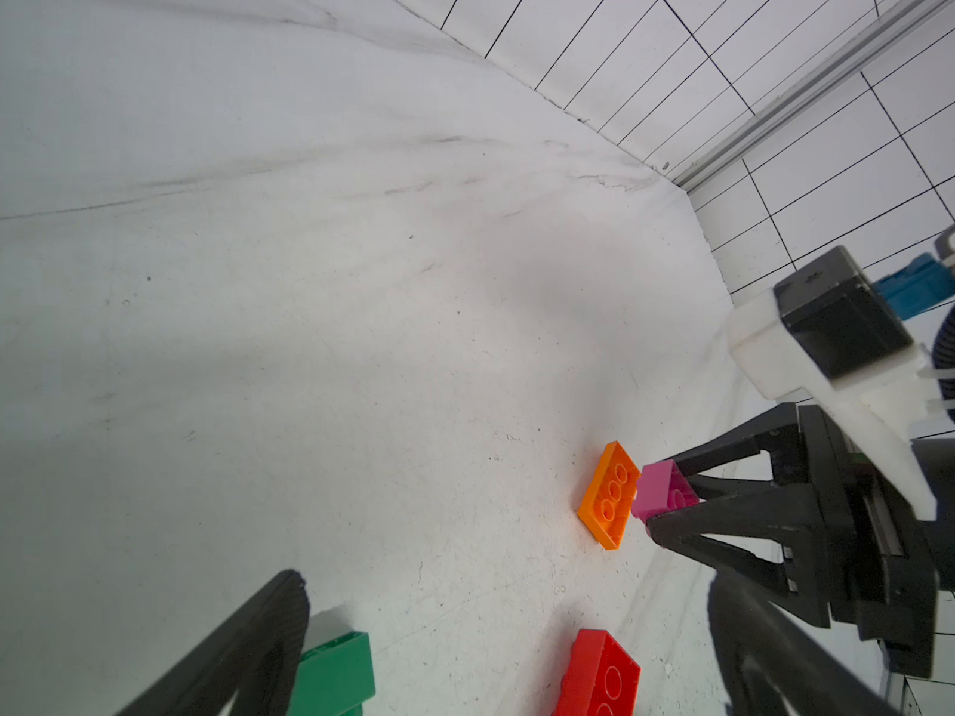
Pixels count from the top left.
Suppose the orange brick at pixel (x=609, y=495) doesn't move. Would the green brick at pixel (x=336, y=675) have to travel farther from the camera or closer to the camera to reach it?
farther
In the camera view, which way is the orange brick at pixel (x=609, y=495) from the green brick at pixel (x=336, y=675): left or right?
right
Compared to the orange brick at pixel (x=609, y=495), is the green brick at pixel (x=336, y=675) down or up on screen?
down
